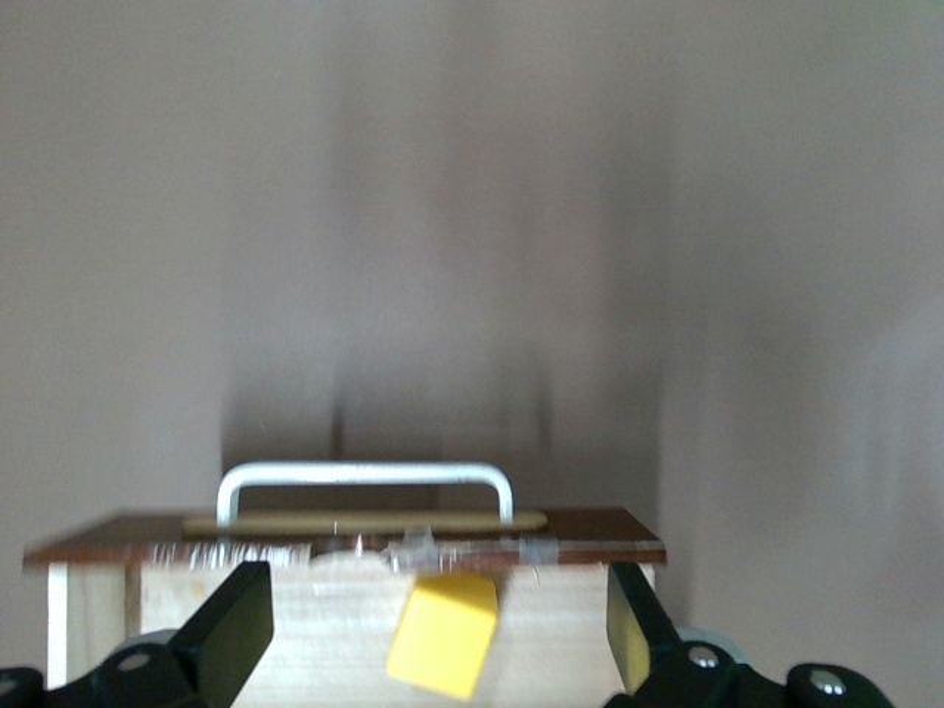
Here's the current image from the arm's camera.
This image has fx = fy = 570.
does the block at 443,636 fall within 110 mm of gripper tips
No
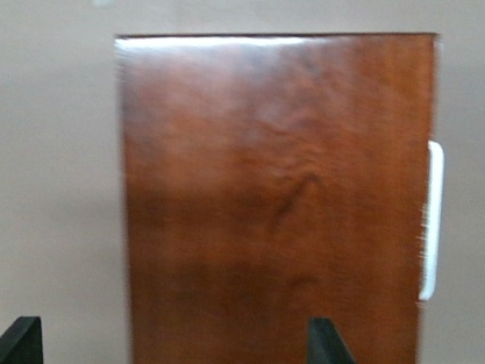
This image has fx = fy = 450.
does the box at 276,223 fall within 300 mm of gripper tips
Yes
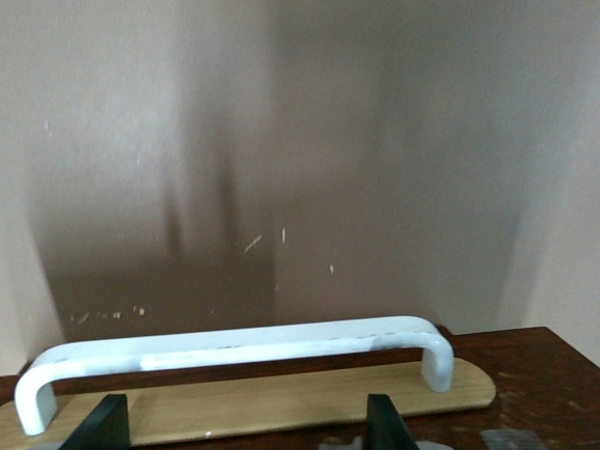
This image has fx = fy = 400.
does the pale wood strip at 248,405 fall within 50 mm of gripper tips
Yes
